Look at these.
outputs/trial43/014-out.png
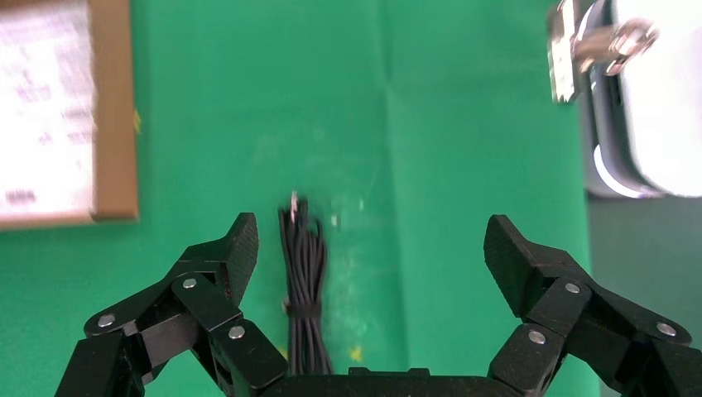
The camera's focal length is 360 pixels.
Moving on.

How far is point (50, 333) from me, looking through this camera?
~0.343m
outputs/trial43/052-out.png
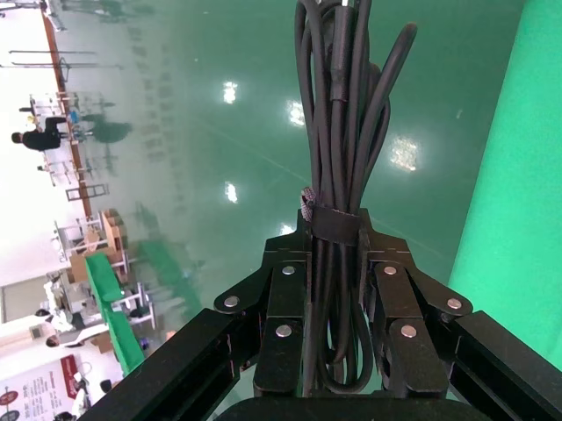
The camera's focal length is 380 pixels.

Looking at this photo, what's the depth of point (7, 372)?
~4.663m
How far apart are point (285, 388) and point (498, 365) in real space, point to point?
~0.050m
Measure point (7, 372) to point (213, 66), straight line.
~5.398m
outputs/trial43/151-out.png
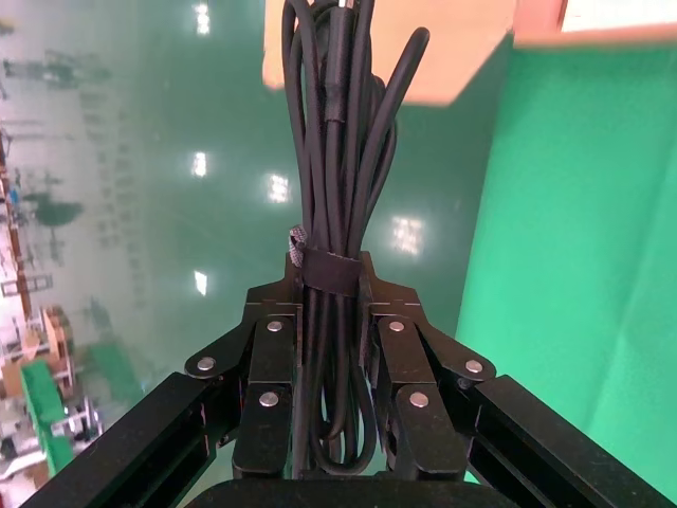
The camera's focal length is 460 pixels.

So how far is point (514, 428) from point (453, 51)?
~0.320m
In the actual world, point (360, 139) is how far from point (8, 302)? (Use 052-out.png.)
~6.439m
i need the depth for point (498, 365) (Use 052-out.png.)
~0.085m
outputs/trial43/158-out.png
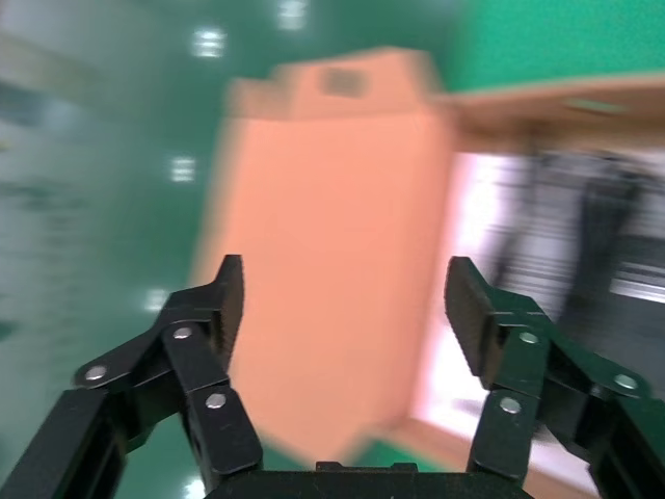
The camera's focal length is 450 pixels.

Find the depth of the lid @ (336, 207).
~0.445m
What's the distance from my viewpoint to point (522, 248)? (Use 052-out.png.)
~0.344m
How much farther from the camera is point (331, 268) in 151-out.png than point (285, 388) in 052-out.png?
0.062m
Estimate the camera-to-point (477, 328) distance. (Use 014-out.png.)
~0.287m
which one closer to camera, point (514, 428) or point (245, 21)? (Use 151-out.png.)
point (514, 428)
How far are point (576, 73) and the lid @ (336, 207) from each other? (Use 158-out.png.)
~0.224m
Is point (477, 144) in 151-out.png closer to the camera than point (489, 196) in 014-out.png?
no
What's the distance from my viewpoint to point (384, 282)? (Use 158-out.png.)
~0.400m
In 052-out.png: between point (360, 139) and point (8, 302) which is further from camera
point (8, 302)
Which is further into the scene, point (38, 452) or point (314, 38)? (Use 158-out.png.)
point (314, 38)
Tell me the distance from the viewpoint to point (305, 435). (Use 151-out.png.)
~0.149m
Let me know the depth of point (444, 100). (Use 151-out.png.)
~0.364m
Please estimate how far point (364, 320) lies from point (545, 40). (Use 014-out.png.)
~0.266m
